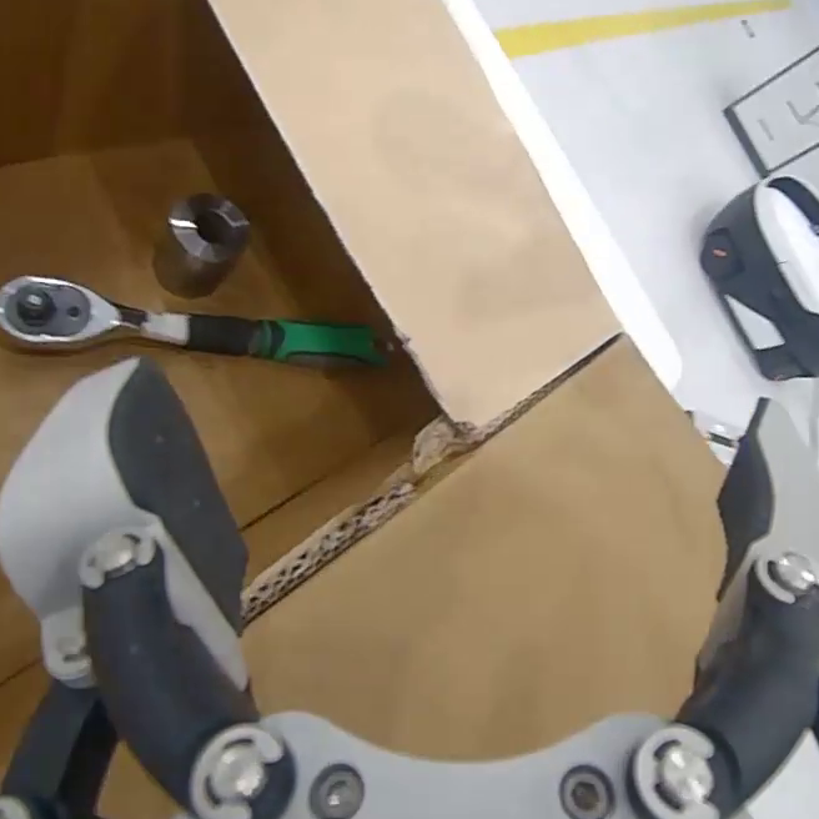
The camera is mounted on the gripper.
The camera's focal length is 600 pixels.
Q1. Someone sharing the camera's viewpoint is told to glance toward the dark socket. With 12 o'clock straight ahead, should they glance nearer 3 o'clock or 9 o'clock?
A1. 9 o'clock.

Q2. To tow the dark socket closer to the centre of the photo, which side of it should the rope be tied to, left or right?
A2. Right.

